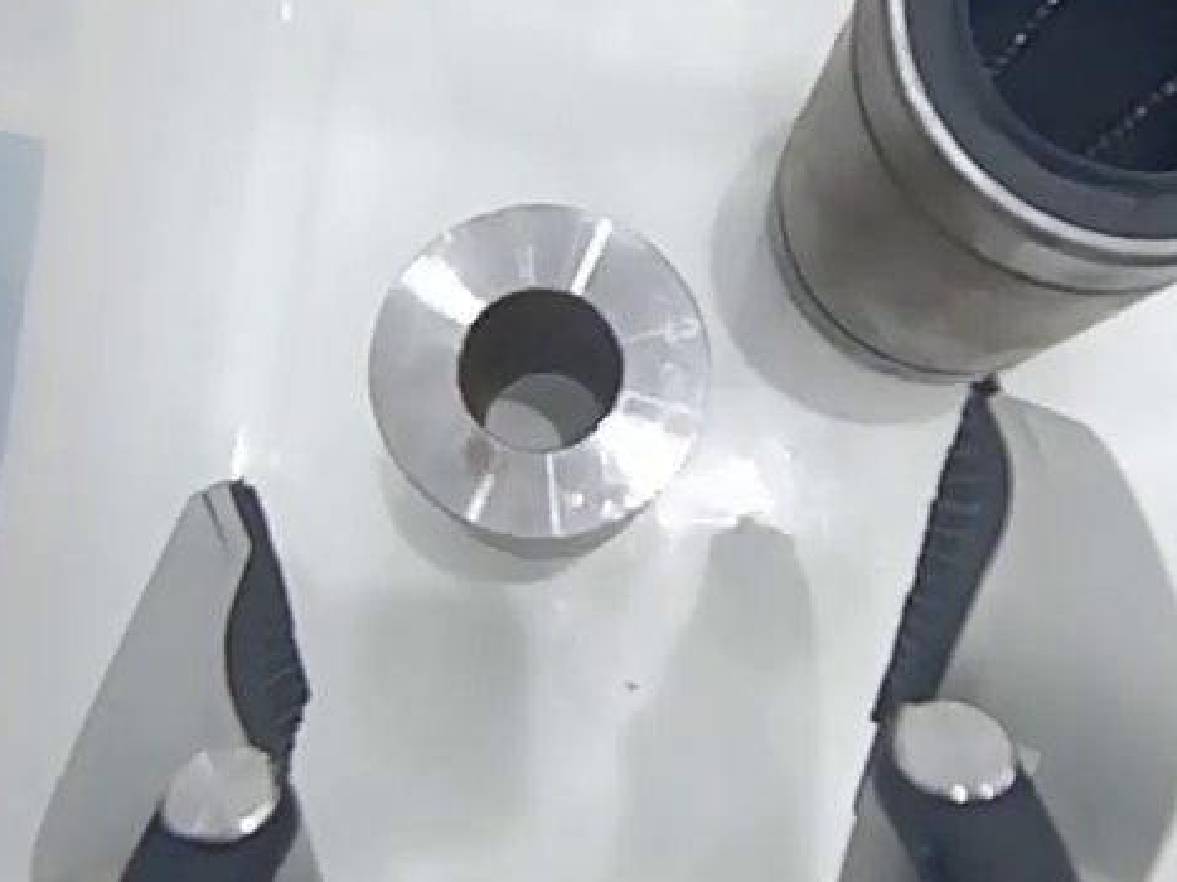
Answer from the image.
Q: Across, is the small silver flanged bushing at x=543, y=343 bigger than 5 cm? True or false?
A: false
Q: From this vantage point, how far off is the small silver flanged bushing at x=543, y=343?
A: about 13.9 cm
